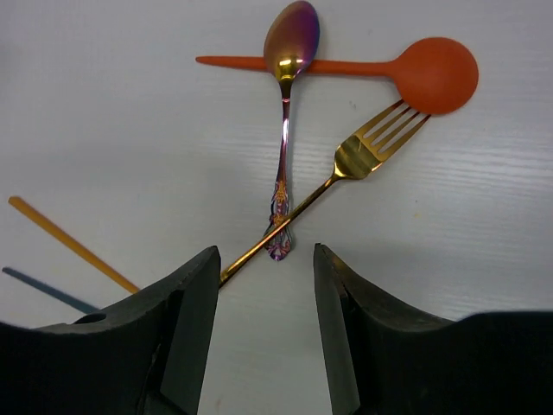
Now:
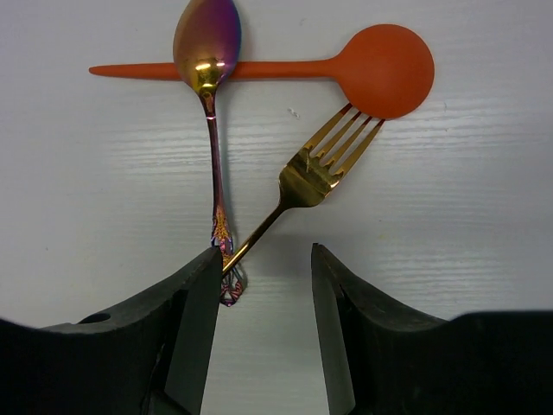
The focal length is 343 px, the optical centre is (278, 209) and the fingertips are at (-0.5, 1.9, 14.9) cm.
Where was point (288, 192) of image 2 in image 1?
[340, 166]
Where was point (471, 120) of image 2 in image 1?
[507, 123]
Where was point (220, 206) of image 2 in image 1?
[283, 173]
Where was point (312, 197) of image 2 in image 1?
[359, 171]
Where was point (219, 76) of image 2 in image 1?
[296, 70]
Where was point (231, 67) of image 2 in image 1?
[307, 63]
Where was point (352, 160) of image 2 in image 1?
[397, 145]
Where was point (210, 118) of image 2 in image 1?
[285, 101]
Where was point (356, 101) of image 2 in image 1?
[407, 98]
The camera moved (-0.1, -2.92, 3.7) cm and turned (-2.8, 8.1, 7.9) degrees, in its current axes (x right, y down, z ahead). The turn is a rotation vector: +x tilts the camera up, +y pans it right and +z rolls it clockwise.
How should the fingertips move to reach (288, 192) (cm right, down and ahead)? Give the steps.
Match in image 1: (340, 166)
Lens distortion: small
Without the rotation = (340, 166) rotated by (2.8, -8.1, -7.9) degrees = (284, 145)
Shift in y = 145 - 192 = -47 px
Pixels from centre = 145 - 209 = -64 px
Depth = (focal length × move down - pixels from centre × move ahead) / shift = (343 × (-2.92) - (-64) × 3.7) / (-47) = (-1001.56 - (-236.8)) / (-47) = -764.76 / (-47) = 16.3 cm
Right of the camera = (x - centre x) × depth / focal length = (288 - 278) × 16.3 / 343 = 0.5 cm
Down from the camera = (y - centre y) × depth / focal length = (192 - 209) × 16.3 / 343 = -0.8 cm
From the fingertips = (right, down, depth) - fingertips = (0.5, -0.8, 16.3) - (-0.5, 1.9, 14.9) = (1.0, -2.7, 1.4) cm
Would the fingertips close on that exact spot? no
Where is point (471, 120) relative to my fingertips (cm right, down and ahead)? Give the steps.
Match in image 1: (507, 123)
Lens distortion: small
Without the rotation = (507, 123) rotated by (2.8, -8.1, -7.9) degrees = (432, 87)
Shift in x = 432 - 471 = -39 px
Pixels from centre = 432 - 278 = 154 px
Depth = (focal length × move right - pixels from centre × move ahead) / shift = (343 × (-0.1) - 154 × 3.7) / (-39) = (-34.3 - 569.8) / (-39) = -604.1 / (-39) = 15.5 cm
Right of the camera = (x - centre x) × depth / focal length = (471 - 278) × 15.5 / 343 = 8.7 cm
Down from the camera = (y - centre y) × depth / focal length = (120 - 209) × 15.5 / 343 = -4.0 cm
From the fingertips = (right, down, depth) - fingertips = (8.7, -4.0, 15.5) - (-0.5, 1.9, 14.9) = (9.2, -5.9, 0.6) cm
Would the fingertips close on that exact spot? no
